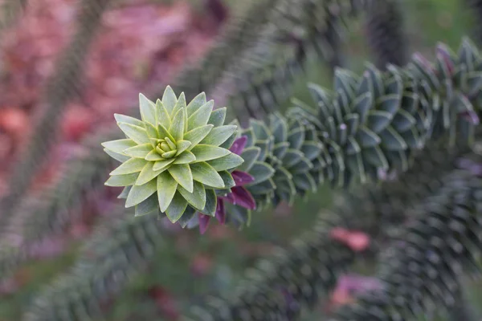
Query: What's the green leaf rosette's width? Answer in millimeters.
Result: 81
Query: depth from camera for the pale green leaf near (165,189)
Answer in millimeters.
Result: 441
